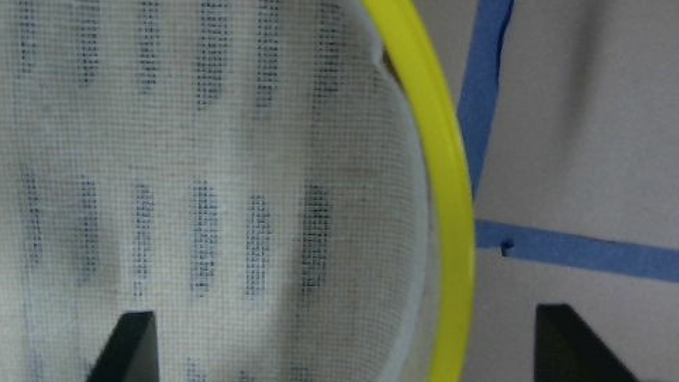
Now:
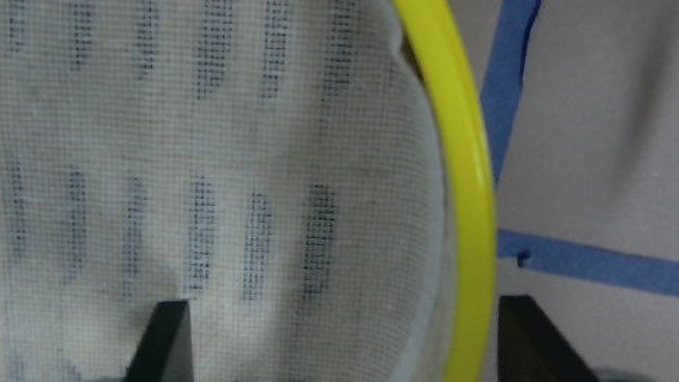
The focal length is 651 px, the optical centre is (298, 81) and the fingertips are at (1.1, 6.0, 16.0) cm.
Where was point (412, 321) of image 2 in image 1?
[403, 308]
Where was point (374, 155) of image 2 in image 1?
[362, 156]
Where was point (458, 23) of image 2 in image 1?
[430, 33]
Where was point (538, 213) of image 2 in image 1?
[520, 205]
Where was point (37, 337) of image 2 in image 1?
[54, 337]
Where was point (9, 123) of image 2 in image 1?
[23, 138]
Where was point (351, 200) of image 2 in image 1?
[343, 199]
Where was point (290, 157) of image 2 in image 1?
[285, 160]
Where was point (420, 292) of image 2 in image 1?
[409, 281]
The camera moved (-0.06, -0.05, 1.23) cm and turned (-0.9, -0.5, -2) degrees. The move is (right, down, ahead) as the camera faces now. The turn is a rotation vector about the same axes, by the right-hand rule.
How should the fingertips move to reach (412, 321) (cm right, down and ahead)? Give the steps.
Same point in image 1: (403, 308)
Lens distortion: small
Without the rotation = (403, 308) rotated by (0.9, 0.5, 2) degrees = (400, 301)
Shift in y = 301 - 321 = -20 px
Pixels from centre = 301 - 81 = 220 px
Depth = (focal length * move down - pixels from centre * move ahead) / shift = (651 * (-0.05) - 220 * 1.23) / (-20) = (-32.55 - 270.6) / (-20) = -303.15 / (-20) = 15.2 cm
Right of the camera = (x - centre x) * depth / focal length = (412 - 298) * 15.2 / 651 = 2.7 cm
Down from the camera = (y - centre y) * depth / focal length = (321 - 81) * 15.2 / 651 = 5.6 cm
Offset = (right, down, depth) - fingertips = (2.7, 5.6, 15.2) - (1.1, 6.0, 16.0) = (1.6, -0.4, -0.8) cm
Between the fingers? yes
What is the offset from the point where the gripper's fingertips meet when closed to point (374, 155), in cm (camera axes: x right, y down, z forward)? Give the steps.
Same point in image 1: (362, 156)
Lens distortion: small
Without the rotation = (362, 156) rotated by (0.9, 0.5, 2) degrees = (365, 148)
Shift in x = 365 - 374 = -9 px, too small to triangulate
Depth by eye ≈ 14.0 cm
Right of the camera = (x - centre x) * depth / focal length = (374 - 298) * 14.0 / 651 = 1.6 cm
Down from the camera = (y - centre y) * depth / focal length = (155 - 81) * 14.0 / 651 = 1.6 cm
Offset = (right, down, depth) - fingertips = (1.6, 1.6, 14.0) - (1.1, 6.0, 16.0) = (0.5, -4.4, -2.0) cm
Between the fingers? no
